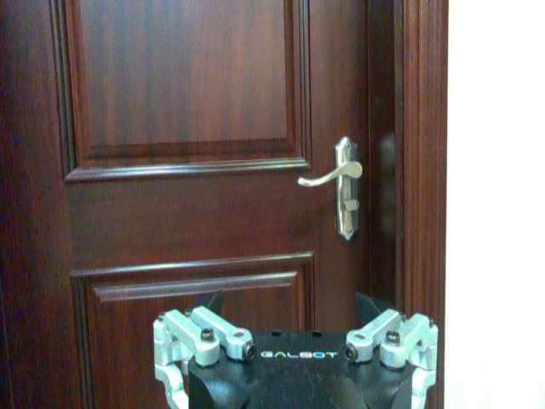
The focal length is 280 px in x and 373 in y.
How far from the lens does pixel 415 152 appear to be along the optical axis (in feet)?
1.440

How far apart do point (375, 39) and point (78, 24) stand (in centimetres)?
53.2

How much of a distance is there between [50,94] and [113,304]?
0.306 meters

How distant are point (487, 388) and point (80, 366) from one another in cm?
74.8

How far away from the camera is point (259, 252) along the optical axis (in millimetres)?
543

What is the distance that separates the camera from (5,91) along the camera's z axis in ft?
1.574

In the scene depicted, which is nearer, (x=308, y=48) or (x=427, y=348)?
(x=427, y=348)

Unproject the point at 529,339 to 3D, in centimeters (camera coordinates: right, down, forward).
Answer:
(44.1, 17.2, 48.5)

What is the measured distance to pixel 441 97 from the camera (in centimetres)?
43.0

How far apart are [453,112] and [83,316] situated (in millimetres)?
711

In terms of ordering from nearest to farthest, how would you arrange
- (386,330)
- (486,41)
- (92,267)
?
1. (386,330)
2. (486,41)
3. (92,267)

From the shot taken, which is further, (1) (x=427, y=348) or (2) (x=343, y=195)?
(2) (x=343, y=195)

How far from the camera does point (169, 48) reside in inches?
19.91

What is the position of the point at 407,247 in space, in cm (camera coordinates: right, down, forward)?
(21.1, 4.7, 45.0)

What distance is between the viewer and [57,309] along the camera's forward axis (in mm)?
512

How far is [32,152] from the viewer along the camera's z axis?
0.491 meters

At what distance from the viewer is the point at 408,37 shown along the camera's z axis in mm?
432
